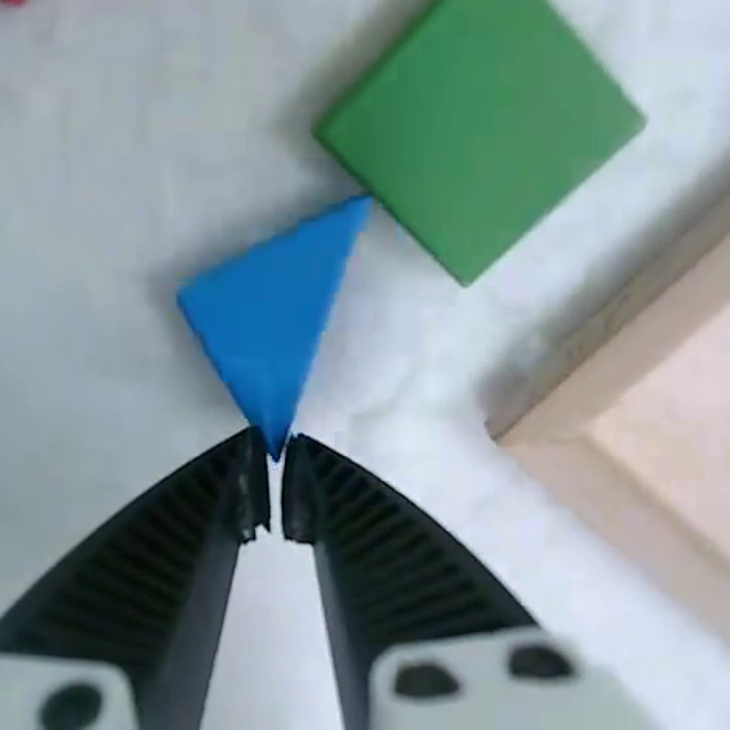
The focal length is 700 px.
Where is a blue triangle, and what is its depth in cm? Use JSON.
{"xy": [268, 316], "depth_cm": 11.7}
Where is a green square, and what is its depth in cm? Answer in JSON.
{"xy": [483, 123], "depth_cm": 10.8}
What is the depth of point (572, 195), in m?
0.118
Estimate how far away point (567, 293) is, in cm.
12.4
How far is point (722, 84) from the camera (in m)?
0.112
